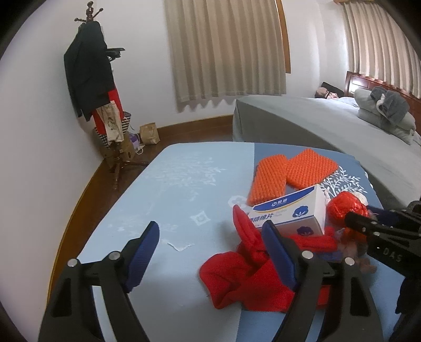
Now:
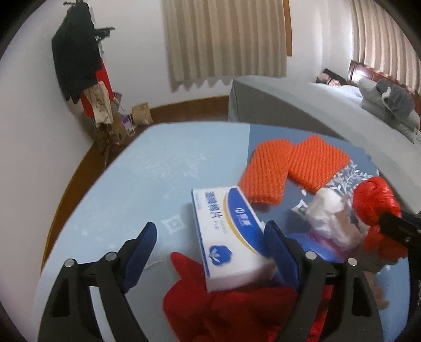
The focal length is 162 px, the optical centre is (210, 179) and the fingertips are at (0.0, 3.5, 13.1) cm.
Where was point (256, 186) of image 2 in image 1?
[263, 191]
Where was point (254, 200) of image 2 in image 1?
[262, 200]
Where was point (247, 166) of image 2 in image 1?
[254, 177]
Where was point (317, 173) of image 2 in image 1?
[309, 179]
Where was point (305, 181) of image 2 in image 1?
[299, 185]
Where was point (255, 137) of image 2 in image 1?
[258, 153]
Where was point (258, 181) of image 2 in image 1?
[265, 187]
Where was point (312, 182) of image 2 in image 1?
[305, 185]
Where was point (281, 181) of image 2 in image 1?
[282, 185]
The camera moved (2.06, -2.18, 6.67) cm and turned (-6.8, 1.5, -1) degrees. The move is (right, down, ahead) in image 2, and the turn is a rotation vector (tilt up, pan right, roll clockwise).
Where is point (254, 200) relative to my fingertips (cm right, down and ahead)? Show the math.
Same point in image 1: (262, 200)
Lens distortion: too large to triangulate
Depth by eye ≈ 18.6 cm
Right of the camera ≈ 5.3 cm
Down from the camera ≈ 2.5 cm
Offset = (right, down, depth) - fingertips = (5.3, 2.5, 18.6) - (0.0, 3.5, 13.1) = (5.3, -1.0, 5.5) cm
Would closing now pinch that exact spot? no
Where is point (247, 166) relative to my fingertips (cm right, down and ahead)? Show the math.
Same point in image 1: (254, 177)
Lens distortion: too large to triangulate
Depth by eye ≈ 23.5 cm
Right of the camera ≈ 5.6 cm
Down from the camera ≈ -1.9 cm
Offset = (right, down, depth) - fingertips = (5.6, -1.9, 23.5) - (0.0, 3.5, 13.1) = (5.6, -5.4, 10.4) cm
Would closing now pinch that exact spot? no
